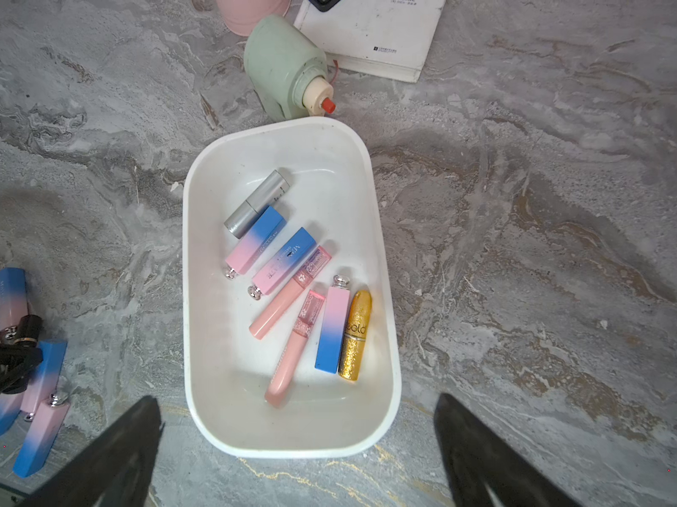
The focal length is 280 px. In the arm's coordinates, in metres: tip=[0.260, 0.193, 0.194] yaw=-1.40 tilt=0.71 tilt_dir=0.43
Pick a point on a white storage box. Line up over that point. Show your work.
White storage box: at (191, 245)
Where the gripper would land: (341, 353)
Offset right in the picture ~ -0.126 m
Offset up in the picture ~ 0.087 m
Picture right, in the arm's axes = (cos(yaw), sin(yaw)) = (cos(-1.40), sin(-1.40)) = (0.170, -0.985)
Picture up, in the arm's axes = (-sin(yaw), cos(yaw)) = (0.985, 0.170)
Move = offset right * picture right + offset up * picture up = -0.126 * (0.170, -0.985) + 0.087 * (0.985, 0.170) = (0.064, 0.139) m
Goal = tip + move = (0.260, 0.193) + (0.064, 0.139) = (0.324, 0.332) m
Length of the move = sqrt(0.064**2 + 0.139**2) = 0.153 m
Already lined up (within 0.02 m)? 0.153 >= 0.02, so no
